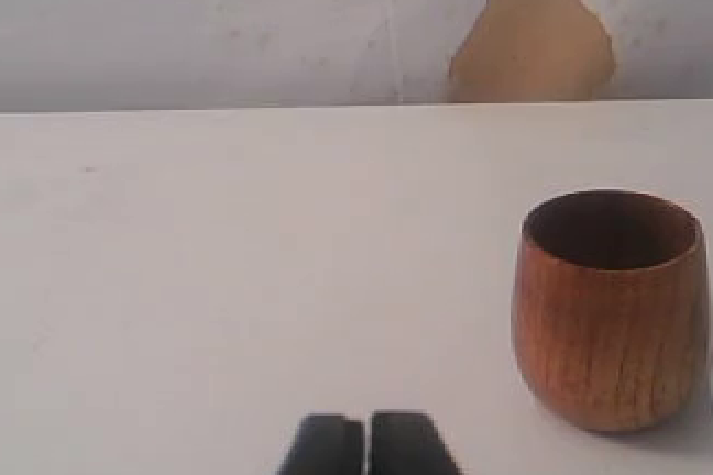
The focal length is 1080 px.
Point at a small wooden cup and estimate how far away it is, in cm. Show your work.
Position in the image: (610, 308)
Edge pixels: (611, 190), (611, 432)
Size in pixels = 432 - 190 = 242 px
Physical size ≈ 9.4 cm
Depth = focal length * physical size / size in pixels = 1080 * 9.4 / 242 = 42.0 cm
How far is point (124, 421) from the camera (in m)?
0.447
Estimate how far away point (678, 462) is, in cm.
40.5
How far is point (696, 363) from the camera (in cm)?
41.9
